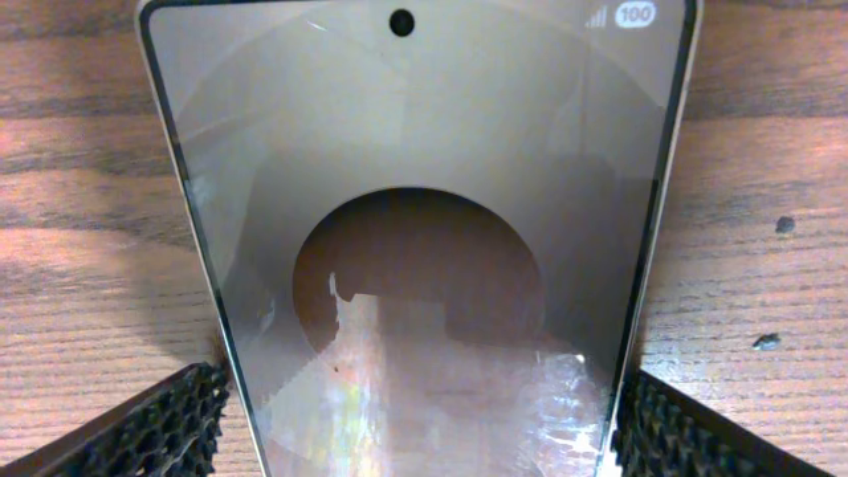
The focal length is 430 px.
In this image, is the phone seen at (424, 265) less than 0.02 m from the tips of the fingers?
Nope.
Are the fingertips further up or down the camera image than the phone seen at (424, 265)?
Down.
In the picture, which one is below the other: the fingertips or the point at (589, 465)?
The point at (589, 465).
